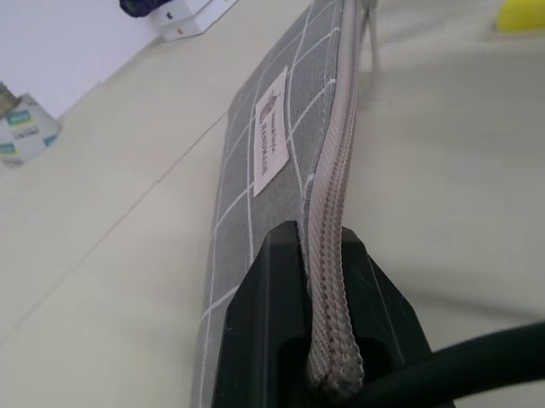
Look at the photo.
Question: Give me the range from the camera to the spot at (400, 97). (in m) Format: JSON
Answer: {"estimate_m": 0.220}

Question: which one closer to camera, the spot at (329, 152) or the spot at (103, 253)? Format: JSON
Answer: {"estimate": "spot at (329, 152)"}

Question: Can you tell how far the spot at (57, 125) is from the camera (m)? Format: JSON
Answer: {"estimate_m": 0.510}

Question: Between the spot at (391, 77) and the spot at (84, 102), which is nearer the lens? Format: JSON
Answer: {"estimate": "spot at (391, 77)"}

Question: What is the depth value of the spot at (452, 47) (m)? Format: JSON
Answer: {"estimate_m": 0.232}

Question: Please estimate how far the spot at (391, 77) lies from the spot at (57, 125). (in m) Format: JSON
Answer: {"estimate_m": 0.477}

